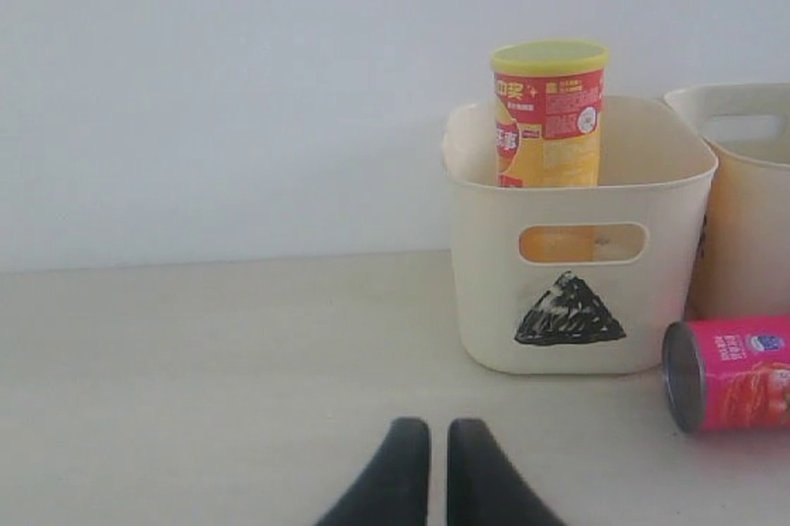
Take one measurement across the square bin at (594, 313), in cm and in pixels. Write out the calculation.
Actual size ≈ 15.9 cm
Opposite edges: (451, 244), (699, 230)
Size in the image = √((699 − 451)² + (244 − 230)²) = 248 px
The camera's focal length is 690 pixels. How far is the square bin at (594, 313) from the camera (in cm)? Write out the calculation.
Depth = focal length × actual size / size in the image = 690 × 15.9 / 248 = 44.2 cm
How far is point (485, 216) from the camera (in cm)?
42.5
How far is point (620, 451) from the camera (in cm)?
41.9
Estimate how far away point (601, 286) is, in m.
0.445
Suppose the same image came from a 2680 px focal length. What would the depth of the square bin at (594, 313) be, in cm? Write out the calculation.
Depth = focal length × actual size / size in the image = 2680 × 15.9 / 248 = 171.8 cm
